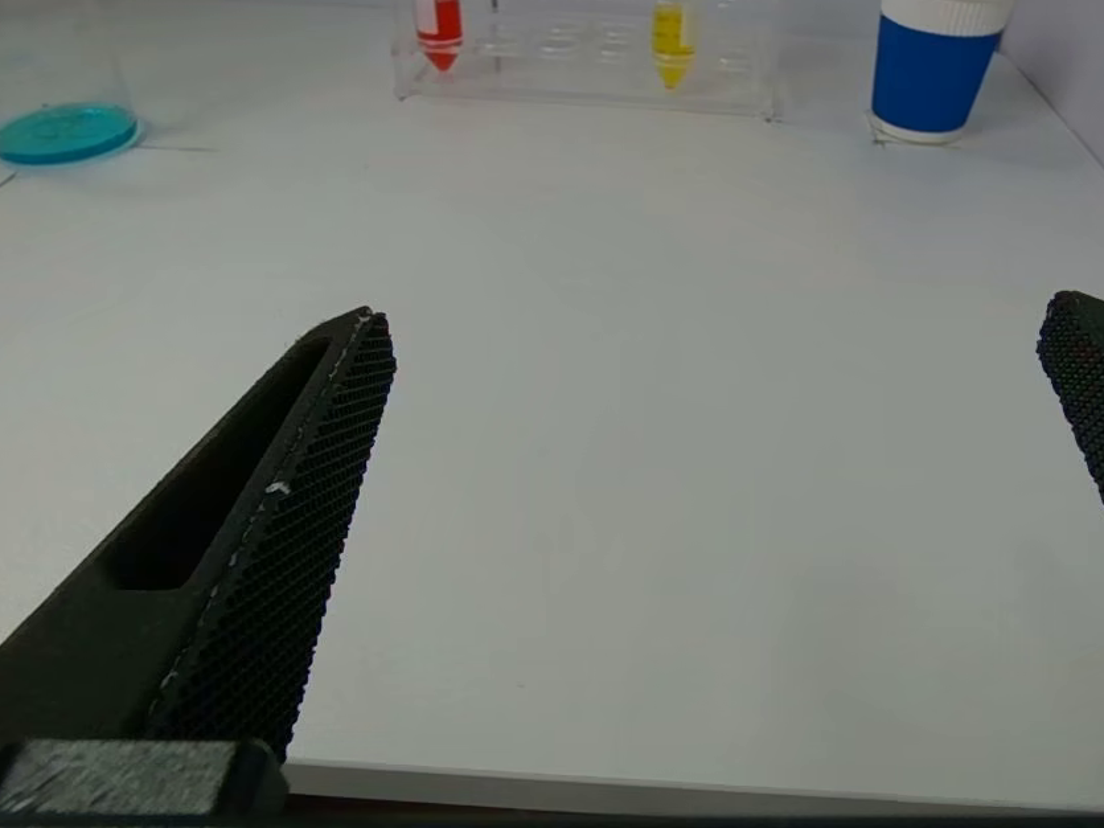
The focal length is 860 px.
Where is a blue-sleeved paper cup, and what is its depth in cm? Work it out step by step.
Location: (946, 3)
Edge pixels: (877, 45), (991, 55)
Size in pixels = sqrt((991 - 877)**2 + (55 - 45)**2) = 114 px
Real size ~ 6.2 cm
Depth = focal length * real size / size in pixels = 860 * 6.2 / 114 = 46.8 cm
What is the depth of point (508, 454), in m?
0.294
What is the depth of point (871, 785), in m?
0.210
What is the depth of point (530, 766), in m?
0.209
